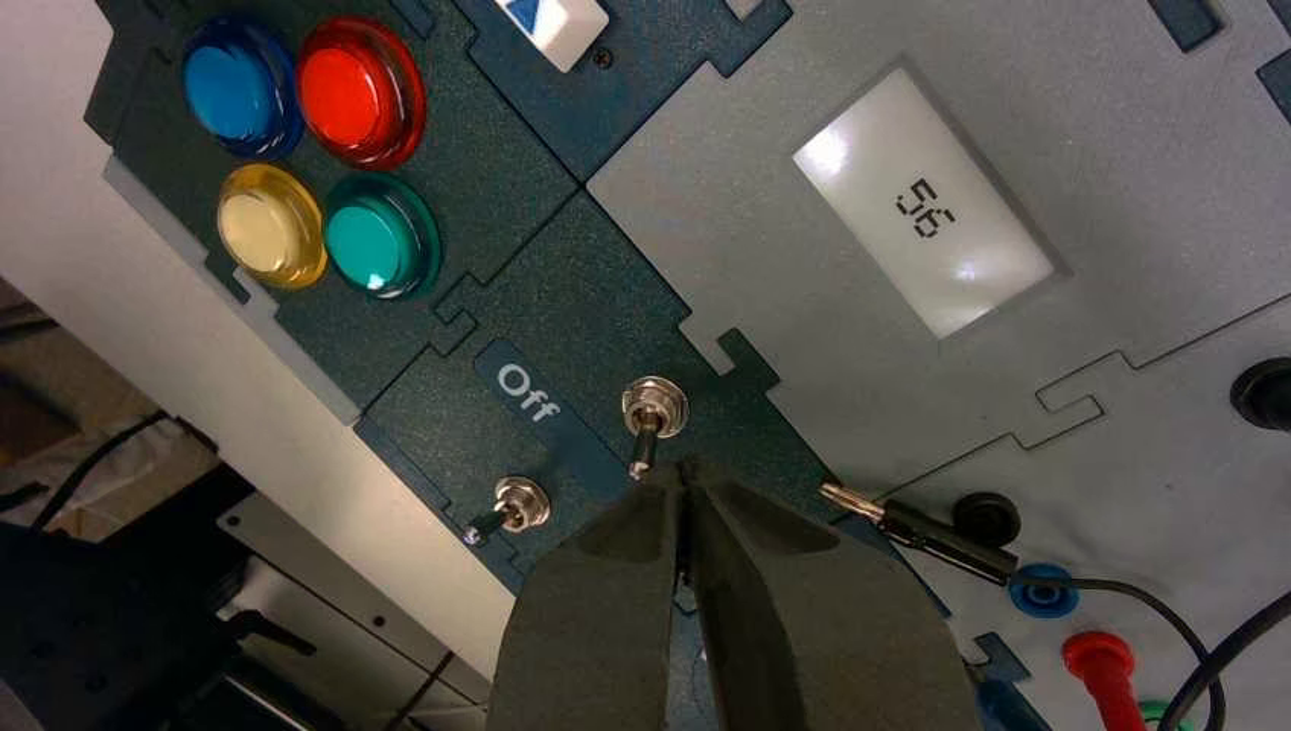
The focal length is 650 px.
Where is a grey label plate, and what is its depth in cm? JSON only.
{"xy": [923, 203], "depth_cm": 13.3}
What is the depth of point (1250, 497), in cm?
13.6
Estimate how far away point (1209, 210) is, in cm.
11.9
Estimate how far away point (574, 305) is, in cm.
16.4
